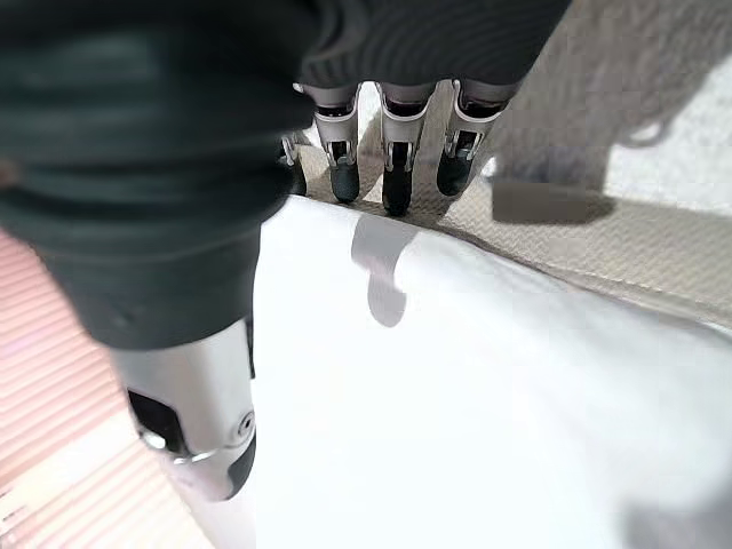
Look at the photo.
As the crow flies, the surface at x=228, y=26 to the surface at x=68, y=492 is 103.4 cm.
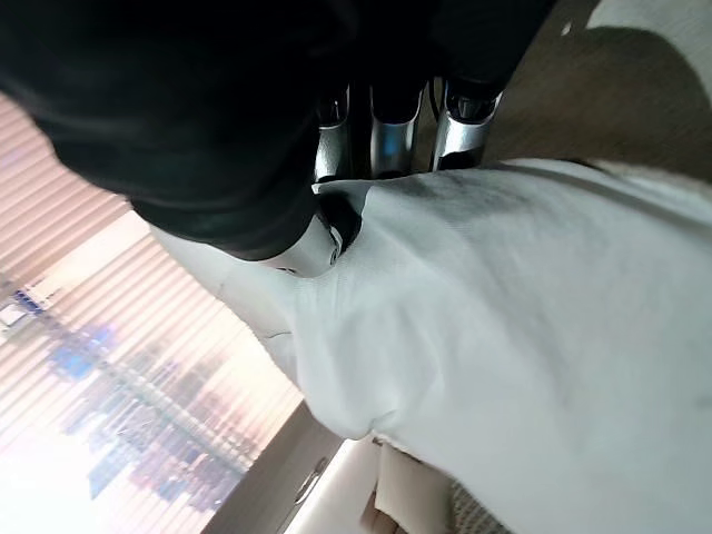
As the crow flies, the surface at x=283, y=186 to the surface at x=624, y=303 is 12.3 cm.
